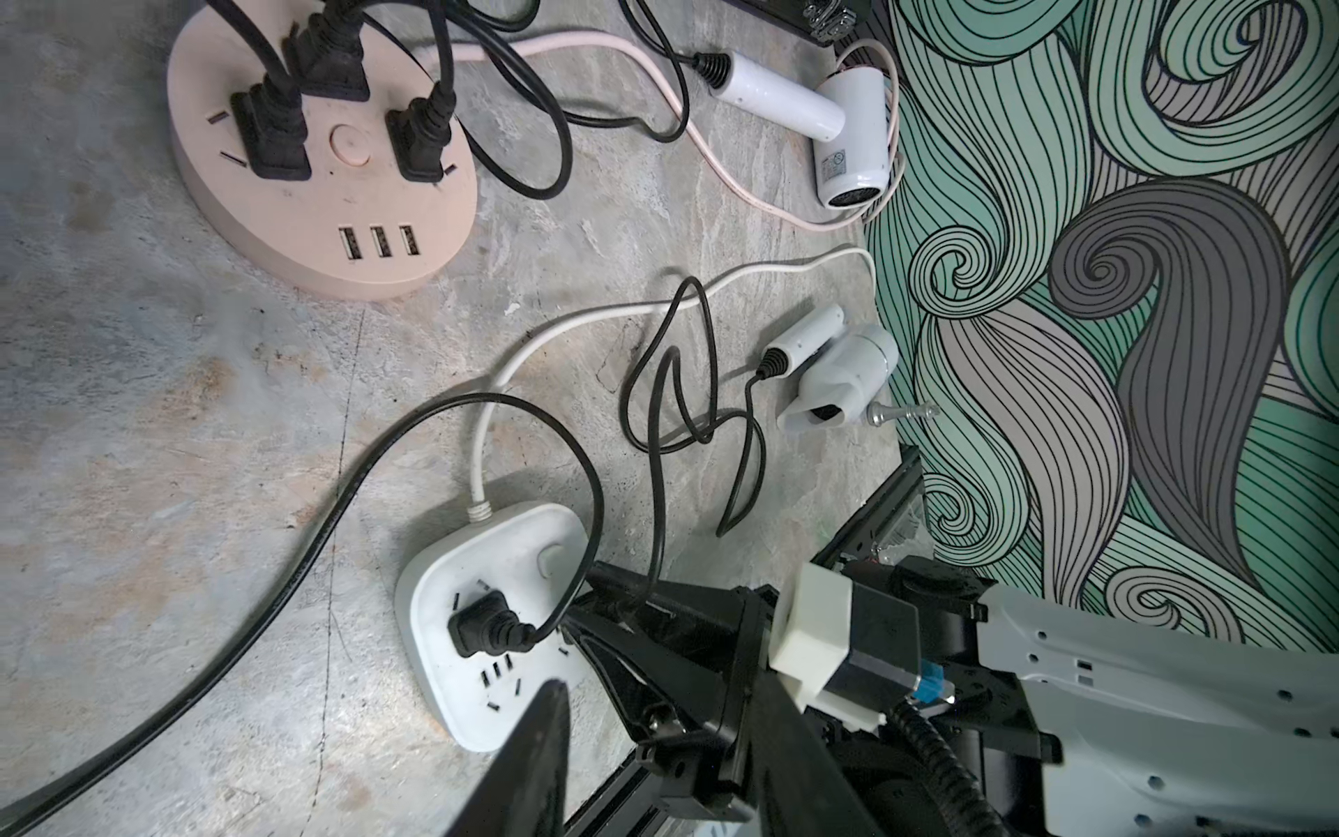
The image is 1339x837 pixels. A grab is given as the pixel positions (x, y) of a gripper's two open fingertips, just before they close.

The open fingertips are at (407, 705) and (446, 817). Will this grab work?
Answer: No

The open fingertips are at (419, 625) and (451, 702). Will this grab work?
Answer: No

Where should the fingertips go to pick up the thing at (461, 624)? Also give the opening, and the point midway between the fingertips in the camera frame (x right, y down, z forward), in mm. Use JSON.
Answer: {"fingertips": [[481, 585], [510, 663]], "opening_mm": 40, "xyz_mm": [-78, 87, 222]}

